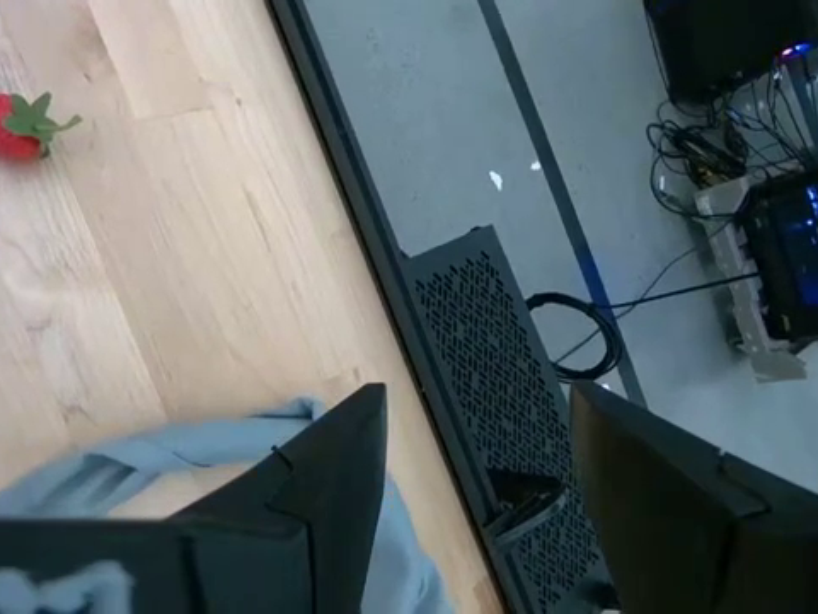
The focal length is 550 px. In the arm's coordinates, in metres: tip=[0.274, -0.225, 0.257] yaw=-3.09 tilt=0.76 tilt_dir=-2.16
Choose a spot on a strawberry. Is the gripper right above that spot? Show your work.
Strawberry: at (9, 128)
Going straight down, the gripper lands at: (229, 424)
Gap right in the image ≈ -0.124 m
Gap up in the image ≈ 0.147 m
Image right, in the arm's axes = (cos(yaw), sin(yaw)) = (cos(-3.09), sin(-3.09)) = (-0.999, -0.052)
Image up, in the arm's axes = (-sin(yaw), cos(yaw)) = (0.052, -0.999)
Move = gap right * image right + gap up * image up = -0.124 * (-0.999, -0.052) + 0.147 * (0.052, -0.999) = (0.132, -0.140) m
New position = tip + move = (0.274, -0.225) + (0.132, -0.140) = (0.406, -0.365) m
Distance to move = sqrt(0.132^2 + (-0.140)^2) = 0.192 m
Lined up (within 0.02 m)? 0.192 >= 0.02, so no
